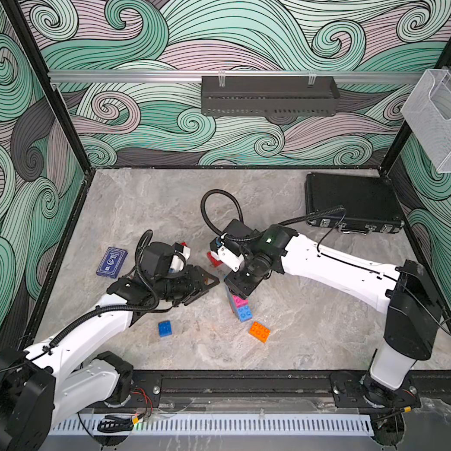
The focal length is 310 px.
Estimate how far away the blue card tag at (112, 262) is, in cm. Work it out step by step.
Edges: (106, 277), (117, 247)
Actual span ≈ 9.4 cm
Span in pixels = √((117 − 106)² + (277 − 247)²) = 32 px
Depth = focal length × actual span ÷ span in pixels = 310 × 9.4 ÷ 32 = 91.1 cm
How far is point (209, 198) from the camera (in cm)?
71.6
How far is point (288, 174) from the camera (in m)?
1.216
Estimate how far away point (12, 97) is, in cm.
85.5
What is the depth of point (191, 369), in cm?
78.8
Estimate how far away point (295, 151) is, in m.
1.232
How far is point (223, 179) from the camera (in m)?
1.206
